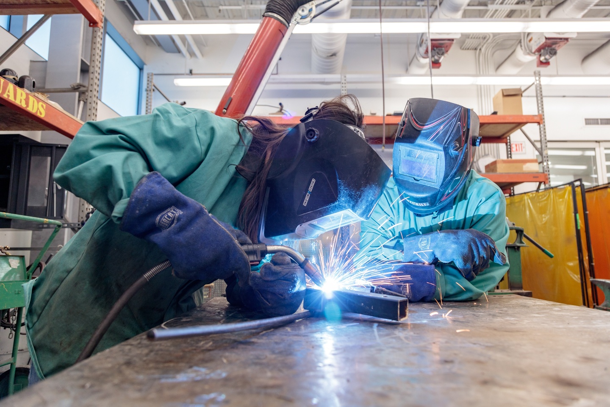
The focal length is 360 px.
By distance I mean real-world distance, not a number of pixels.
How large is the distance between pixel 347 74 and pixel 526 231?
357 centimetres

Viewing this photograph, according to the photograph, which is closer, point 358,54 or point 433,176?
point 433,176

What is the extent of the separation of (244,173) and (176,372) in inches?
25.1

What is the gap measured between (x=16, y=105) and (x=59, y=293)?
1418mm

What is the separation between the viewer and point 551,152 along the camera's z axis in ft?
21.8

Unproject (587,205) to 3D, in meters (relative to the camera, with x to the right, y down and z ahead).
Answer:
(3.42, 0.02, 4.37)

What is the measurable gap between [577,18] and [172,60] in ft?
20.2

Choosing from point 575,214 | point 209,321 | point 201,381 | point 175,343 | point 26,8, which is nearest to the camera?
point 201,381

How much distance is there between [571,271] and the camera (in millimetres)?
4020

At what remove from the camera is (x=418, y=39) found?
5883 millimetres

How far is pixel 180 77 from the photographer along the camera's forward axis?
539cm

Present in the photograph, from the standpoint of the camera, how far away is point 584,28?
3664 millimetres

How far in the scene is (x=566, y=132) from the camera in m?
6.53

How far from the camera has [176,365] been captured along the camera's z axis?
507 mm

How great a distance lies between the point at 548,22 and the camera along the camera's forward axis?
3.60 meters

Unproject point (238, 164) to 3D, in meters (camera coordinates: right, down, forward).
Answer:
(-0.19, -0.11, 1.05)

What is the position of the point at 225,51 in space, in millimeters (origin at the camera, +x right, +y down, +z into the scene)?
(-1493, -2861, 6828)

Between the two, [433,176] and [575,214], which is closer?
[433,176]

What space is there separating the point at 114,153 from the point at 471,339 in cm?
83

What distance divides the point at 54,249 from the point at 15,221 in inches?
19.7

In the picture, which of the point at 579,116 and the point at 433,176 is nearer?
the point at 433,176

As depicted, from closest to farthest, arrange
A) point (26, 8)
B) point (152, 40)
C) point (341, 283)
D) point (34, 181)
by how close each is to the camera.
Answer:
point (341, 283), point (26, 8), point (34, 181), point (152, 40)

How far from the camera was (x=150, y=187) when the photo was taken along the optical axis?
746 mm
